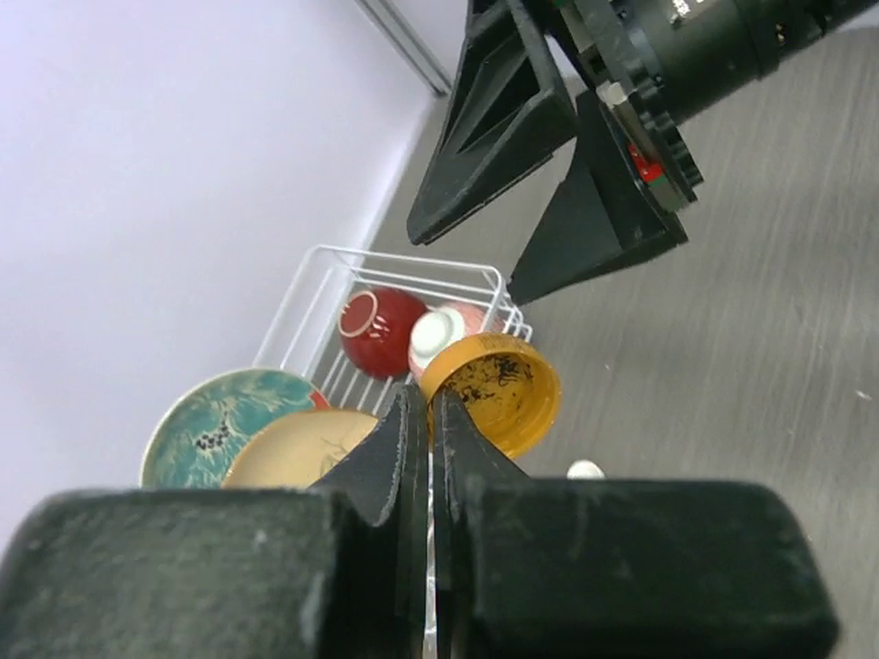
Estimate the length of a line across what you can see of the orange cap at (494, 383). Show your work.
True size ≈ 4.1 cm
Opposite edges: (445, 349), (553, 423)
Size in the image = sqrt((553 - 445)^2 + (423 - 349)^2) = 131 px
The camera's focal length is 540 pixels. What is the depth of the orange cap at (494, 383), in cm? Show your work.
Distance from the camera = focal length * true size / size in the image = 540 * 4.1 / 131 = 16.9 cm
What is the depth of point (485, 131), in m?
0.20
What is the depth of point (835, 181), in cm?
45.5
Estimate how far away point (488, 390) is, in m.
0.17
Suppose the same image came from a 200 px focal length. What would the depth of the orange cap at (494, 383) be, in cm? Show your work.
Distance from the camera = focal length * true size / size in the image = 200 * 4.1 / 131 = 6.3 cm
